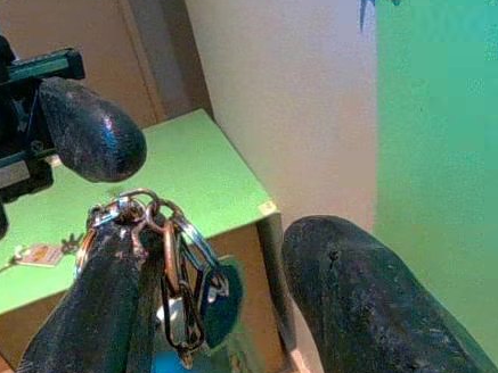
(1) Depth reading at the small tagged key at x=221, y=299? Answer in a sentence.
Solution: Measured from the camera, the small tagged key at x=221, y=299 is 4.4 inches away.
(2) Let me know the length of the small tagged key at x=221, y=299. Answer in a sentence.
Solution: Lengthwise, the small tagged key at x=221, y=299 comes in at around 0.9 inches.
